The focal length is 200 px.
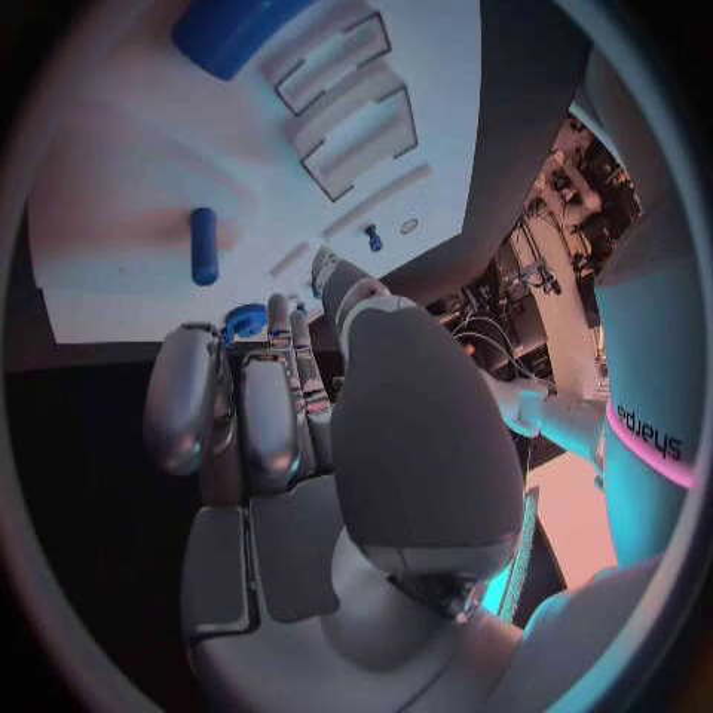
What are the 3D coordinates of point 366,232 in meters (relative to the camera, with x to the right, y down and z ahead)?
(0.014, -0.101, 0.191)

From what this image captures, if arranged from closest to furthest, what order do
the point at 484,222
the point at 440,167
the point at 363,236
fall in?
the point at 440,167 → the point at 363,236 → the point at 484,222

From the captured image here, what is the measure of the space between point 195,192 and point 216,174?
0.016 m

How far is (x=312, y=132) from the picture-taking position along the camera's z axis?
8.0 centimetres

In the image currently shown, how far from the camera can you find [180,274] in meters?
0.124

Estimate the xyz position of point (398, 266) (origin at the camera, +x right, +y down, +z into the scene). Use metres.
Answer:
(0.075, -0.113, 0.306)

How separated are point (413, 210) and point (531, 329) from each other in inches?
57.83

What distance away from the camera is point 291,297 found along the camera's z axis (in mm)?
252

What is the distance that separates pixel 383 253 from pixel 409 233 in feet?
0.127

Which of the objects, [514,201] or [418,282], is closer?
[514,201]

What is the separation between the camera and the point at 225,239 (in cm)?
12.8

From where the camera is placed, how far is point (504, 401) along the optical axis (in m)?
0.407

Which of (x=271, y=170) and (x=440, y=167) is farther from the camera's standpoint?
(x=440, y=167)

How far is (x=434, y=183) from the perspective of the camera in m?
0.158

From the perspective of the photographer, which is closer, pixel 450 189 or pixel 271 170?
pixel 271 170

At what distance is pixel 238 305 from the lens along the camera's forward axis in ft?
0.714

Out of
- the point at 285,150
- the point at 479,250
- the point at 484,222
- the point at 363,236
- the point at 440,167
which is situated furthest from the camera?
the point at 479,250

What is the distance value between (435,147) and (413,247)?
0.467 ft

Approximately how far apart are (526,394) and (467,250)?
12.80 inches

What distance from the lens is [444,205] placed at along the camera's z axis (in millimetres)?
195

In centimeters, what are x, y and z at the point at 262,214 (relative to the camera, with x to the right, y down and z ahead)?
(-6.8, -8.4, 12.7)

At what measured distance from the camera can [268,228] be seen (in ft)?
0.464
